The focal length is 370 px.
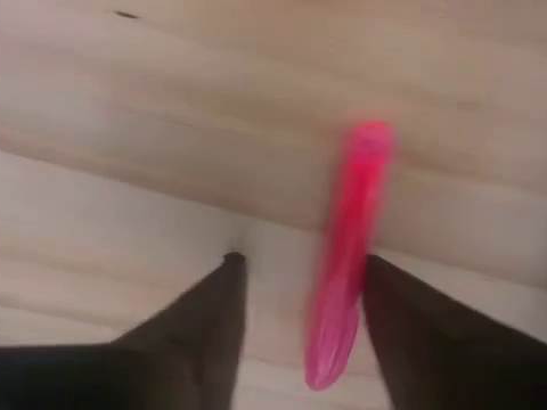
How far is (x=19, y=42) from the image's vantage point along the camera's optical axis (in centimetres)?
8.3

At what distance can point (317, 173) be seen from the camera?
9.6 cm

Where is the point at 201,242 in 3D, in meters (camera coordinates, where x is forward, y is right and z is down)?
(0.106, -0.021, 0.011)

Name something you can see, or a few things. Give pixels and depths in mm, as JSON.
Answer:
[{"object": "pink marker", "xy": [349, 251], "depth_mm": 102}]

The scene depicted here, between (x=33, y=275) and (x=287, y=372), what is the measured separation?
8.9 cm

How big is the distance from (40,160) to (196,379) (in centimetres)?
7.4

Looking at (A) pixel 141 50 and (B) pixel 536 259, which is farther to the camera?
(B) pixel 536 259

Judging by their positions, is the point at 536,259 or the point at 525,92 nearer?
the point at 525,92

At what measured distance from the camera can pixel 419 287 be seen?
81 mm

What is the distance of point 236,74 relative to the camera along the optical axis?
8.5 cm

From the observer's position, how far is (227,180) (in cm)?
9.7

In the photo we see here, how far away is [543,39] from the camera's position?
81 mm

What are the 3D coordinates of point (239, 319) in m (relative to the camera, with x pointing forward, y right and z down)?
(0.090, -0.008, 0.028)

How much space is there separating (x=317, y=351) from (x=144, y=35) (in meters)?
0.100

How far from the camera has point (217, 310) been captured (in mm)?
69

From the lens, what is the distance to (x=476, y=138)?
0.299 feet

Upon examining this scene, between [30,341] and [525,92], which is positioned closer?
[525,92]

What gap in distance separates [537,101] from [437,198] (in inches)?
1.25
